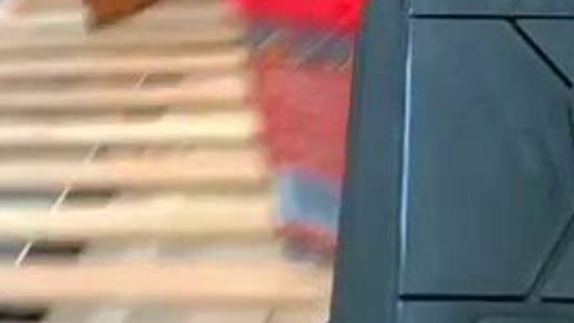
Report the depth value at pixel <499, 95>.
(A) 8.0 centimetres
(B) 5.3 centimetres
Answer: A
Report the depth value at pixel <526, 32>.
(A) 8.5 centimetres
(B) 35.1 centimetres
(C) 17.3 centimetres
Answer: A
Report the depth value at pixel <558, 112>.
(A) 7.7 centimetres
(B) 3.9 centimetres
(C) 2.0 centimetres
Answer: A
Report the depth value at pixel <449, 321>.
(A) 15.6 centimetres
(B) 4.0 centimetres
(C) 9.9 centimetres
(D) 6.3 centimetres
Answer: D
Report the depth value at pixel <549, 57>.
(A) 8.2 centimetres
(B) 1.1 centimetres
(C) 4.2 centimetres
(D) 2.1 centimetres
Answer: A
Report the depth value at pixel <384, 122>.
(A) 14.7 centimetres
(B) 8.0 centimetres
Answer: B
